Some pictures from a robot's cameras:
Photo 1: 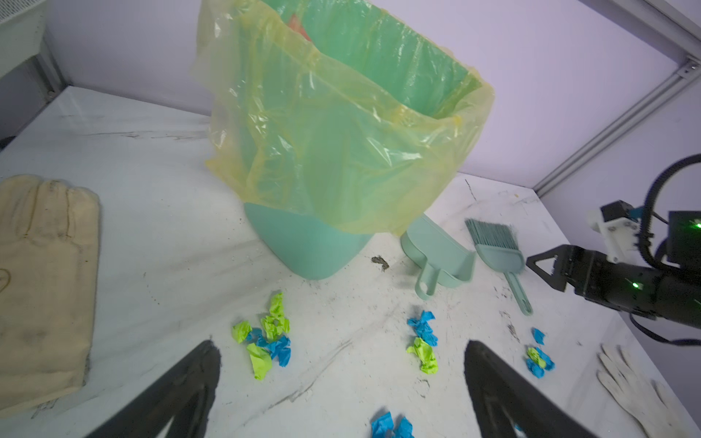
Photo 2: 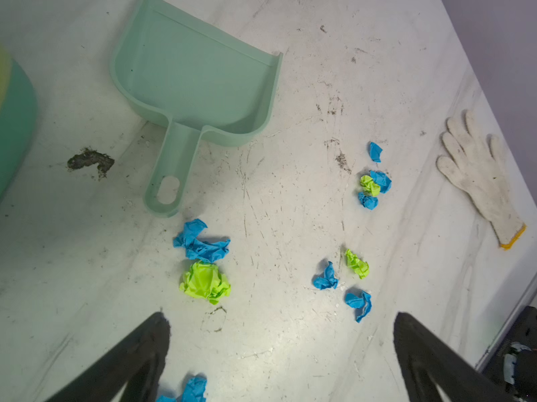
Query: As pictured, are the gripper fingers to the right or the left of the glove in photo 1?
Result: Right
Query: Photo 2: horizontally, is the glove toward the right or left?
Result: Right
